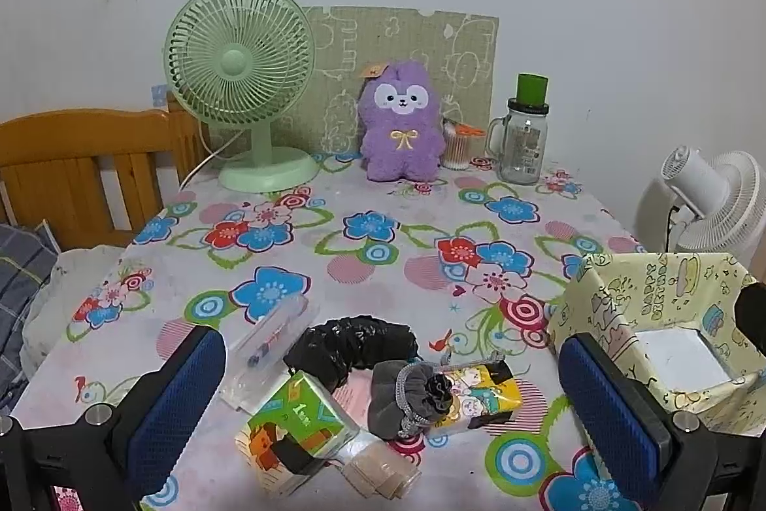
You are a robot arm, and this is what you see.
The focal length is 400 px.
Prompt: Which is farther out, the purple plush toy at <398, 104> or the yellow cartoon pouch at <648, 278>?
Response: purple plush toy

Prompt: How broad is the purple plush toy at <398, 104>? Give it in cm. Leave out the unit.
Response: 13

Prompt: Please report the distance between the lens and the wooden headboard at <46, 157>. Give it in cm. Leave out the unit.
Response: 69

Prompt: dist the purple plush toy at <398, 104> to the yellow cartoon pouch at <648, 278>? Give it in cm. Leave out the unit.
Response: 47

